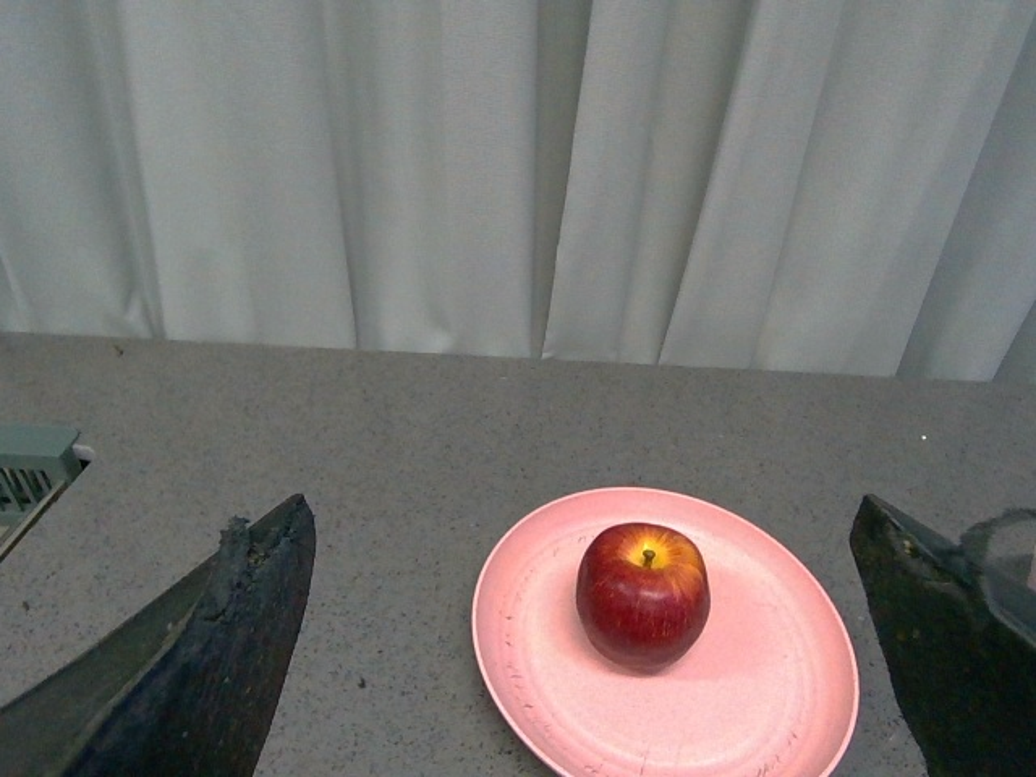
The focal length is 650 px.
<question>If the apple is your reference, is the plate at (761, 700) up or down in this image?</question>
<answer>Down.</answer>
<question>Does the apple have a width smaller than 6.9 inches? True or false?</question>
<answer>True.</answer>
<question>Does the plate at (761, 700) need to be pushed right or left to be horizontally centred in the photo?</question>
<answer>Left.</answer>
